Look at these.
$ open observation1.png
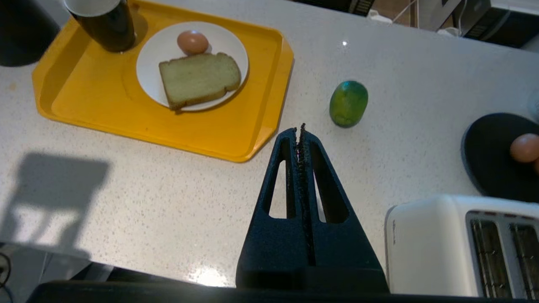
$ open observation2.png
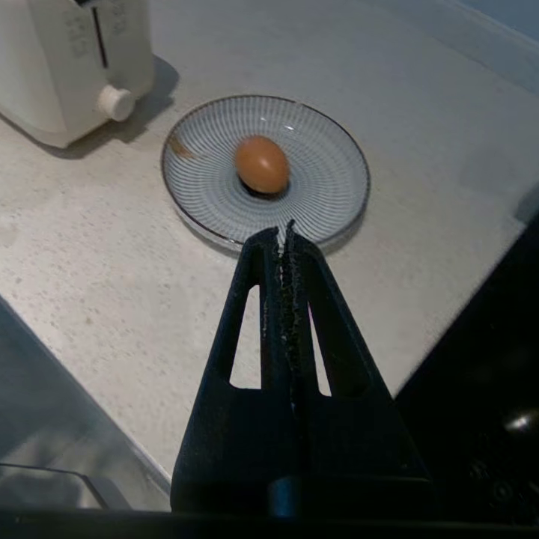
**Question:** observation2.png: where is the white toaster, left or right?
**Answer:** left

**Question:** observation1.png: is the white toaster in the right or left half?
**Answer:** right

